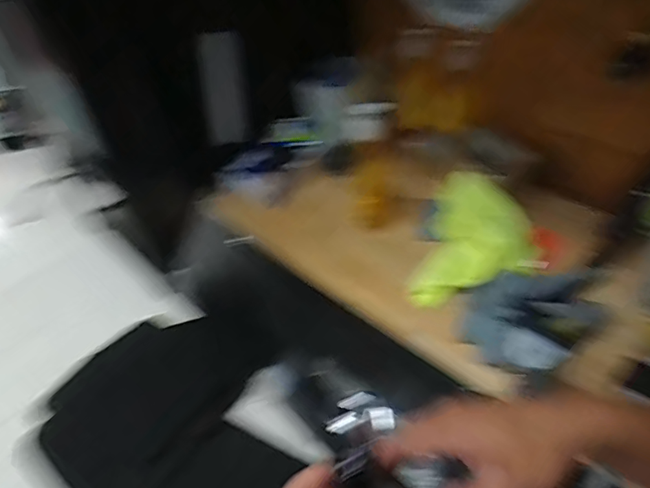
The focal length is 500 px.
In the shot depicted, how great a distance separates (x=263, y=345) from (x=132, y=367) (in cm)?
45.0

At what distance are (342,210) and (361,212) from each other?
38 mm

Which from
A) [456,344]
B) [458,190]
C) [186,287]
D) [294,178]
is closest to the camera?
[456,344]

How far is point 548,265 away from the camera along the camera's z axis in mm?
839

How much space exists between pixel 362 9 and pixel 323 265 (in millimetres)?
537

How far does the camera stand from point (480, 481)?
1.040 ft

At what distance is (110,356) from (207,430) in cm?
43.7

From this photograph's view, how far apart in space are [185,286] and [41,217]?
46.82 inches

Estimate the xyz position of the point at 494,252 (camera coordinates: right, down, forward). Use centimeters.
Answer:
(28.8, 1.5, 83.7)

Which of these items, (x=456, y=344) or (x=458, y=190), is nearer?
(x=456, y=344)

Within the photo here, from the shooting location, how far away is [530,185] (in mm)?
945

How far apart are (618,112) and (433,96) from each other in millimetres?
385

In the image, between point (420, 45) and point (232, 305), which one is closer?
point (420, 45)

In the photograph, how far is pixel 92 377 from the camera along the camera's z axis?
1.688 metres

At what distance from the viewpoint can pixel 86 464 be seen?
169.3cm

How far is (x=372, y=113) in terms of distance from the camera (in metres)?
0.835

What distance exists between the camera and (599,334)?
2.349 ft

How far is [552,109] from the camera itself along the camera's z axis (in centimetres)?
84.0

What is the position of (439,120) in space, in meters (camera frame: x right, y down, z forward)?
(0.254, -0.273, 1.100)

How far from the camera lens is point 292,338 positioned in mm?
1057

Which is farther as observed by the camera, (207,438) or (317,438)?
(207,438)

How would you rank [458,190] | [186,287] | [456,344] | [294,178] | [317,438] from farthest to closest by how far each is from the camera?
1. [186,287]
2. [317,438]
3. [294,178]
4. [458,190]
5. [456,344]

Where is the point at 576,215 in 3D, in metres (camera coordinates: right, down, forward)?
(0.460, -0.051, 0.898)
